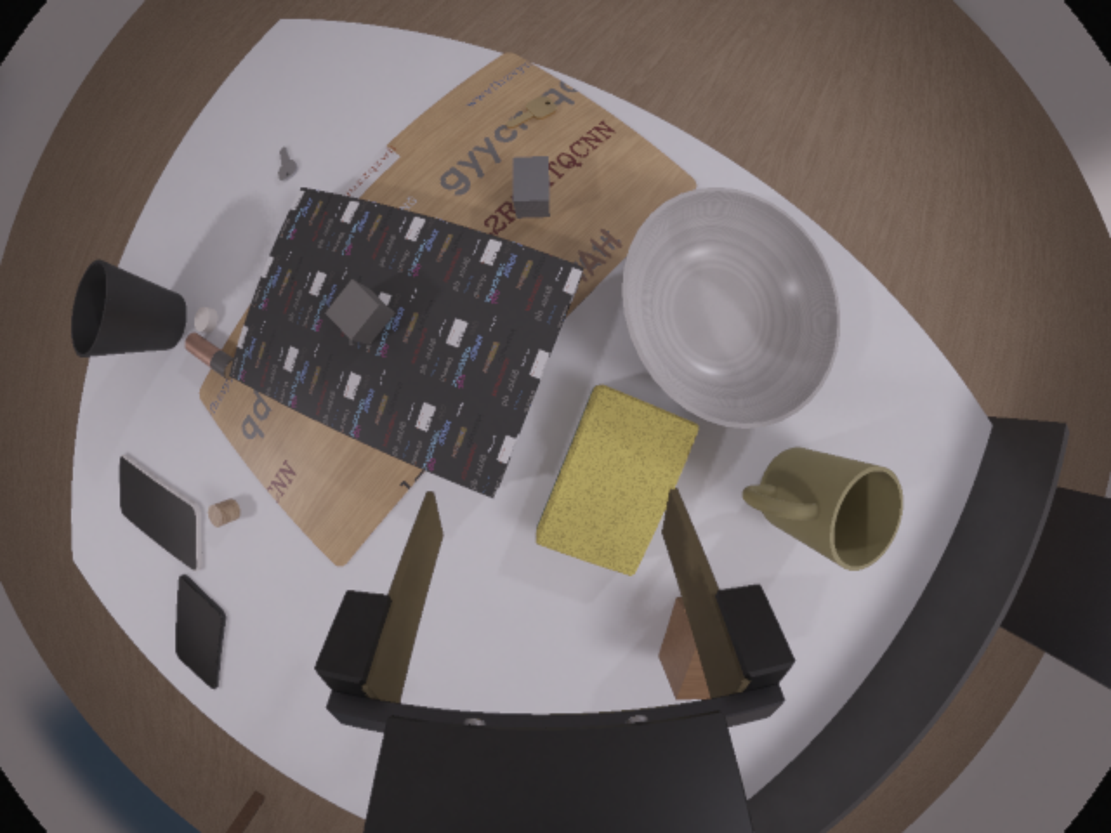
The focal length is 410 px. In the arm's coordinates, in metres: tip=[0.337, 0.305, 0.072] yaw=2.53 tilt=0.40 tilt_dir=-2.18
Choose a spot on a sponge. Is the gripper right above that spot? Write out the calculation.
Sponge: pixel (615, 481)
Where the gripper would land: (551, 457)
Error right in the picture ≈ 0.040 m
Error up in the picture ≈ -0.012 m
Picture right, in the arm's axes = (cos(yaw), sin(yaw)) = (cos(2.53), sin(2.53)) = (-0.819, 0.574)
Picture up, in the arm's axes = (-sin(yaw), cos(yaw)) = (-0.574, -0.819)
Move = error right * picture right + error up * picture up = 0.040 * (-0.819, 0.574) + (-0.012) * (-0.574, -0.819) = (-0.026, 0.033) m
Goal = tip + move = (0.337, 0.305) + (-0.026, 0.033) = (0.311, 0.338) m
Distance to move = sqrt((-0.026)^2 + 0.033^2) = 0.042 m
Lined up (within 0.02 m)? 0.042 >= 0.02, so no
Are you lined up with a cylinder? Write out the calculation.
Cylinder: pixel (224, 512)
Where the gripper would land: (551, 457)
Error right in the picture ≈ -0.277 m
Error up in the picture ≈ -0.049 m
Picture right, in the arm's axes = (cos(yaw), sin(yaw)) = (cos(2.53), sin(2.53)) = (-0.819, 0.574)
Picture up, in the arm's axes = (-sin(yaw), cos(yaw)) = (-0.574, -0.819)
Move = error right * picture right + error up * picture up = -0.277 * (-0.819, 0.574) + (-0.049) * (-0.574, -0.819) = (0.255, -0.119) m
Goal = tip + move = (0.337, 0.305) + (0.255, -0.119) = (0.592, 0.186) m
Distance to move = sqrt(0.255^2 + (-0.119)^2) = 0.281 m
Lined up (within 0.02 m)? 0.281 >= 0.02, so no
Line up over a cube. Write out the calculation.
Cube: pixel (360, 313)
Where the gripper would land: (551, 457)
Error right in the picture ≈ -0.112 m
Error up in the picture ≈ 0.094 m
Picture right, in the arm's axes = (cos(yaw), sin(yaw)) = (cos(2.53), sin(2.53)) = (-0.819, 0.574)
Picture up, in the arm's axes = (-sin(yaw), cos(yaw)) = (-0.574, -0.819)
Move = error right * picture right + error up * picture up = -0.112 * (-0.819, 0.574) + 0.094 * (-0.574, -0.819) = (0.038, -0.141) m
Goal = tip + move = (0.337, 0.305) + (0.038, -0.141) = (0.375, 0.164) m
Distance to move = sqrt(0.038^2 + (-0.141)^2) = 0.146 m
Lined up already (within 0.02 m)? 0.146 >= 0.02, so no
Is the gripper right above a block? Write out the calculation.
Block: pixel (532, 186)
Where the gripper would land: (551, 457)
Error right in the picture ≈ -0.011 m
Error up in the picture ≈ 0.181 m
Picture right, in the arm's axes = (cos(yaw), sin(yaw)) = (cos(2.53), sin(2.53)) = (-0.819, 0.574)
Picture up, in the arm's axes = (-sin(yaw), cos(yaw)) = (-0.574, -0.819)
Move = error right * picture right + error up * picture up = -0.011 * (-0.819, 0.574) + 0.181 * (-0.574, -0.819) = (-0.095, -0.155) m
Goal = tip + move = (0.337, 0.305) + (-0.095, -0.155) = (0.242, 0.150) m
Distance to move = sqrt((-0.095)^2 + (-0.155)^2) = 0.182 m
Lined up (within 0.02 m)? 0.182 >= 0.02, so no
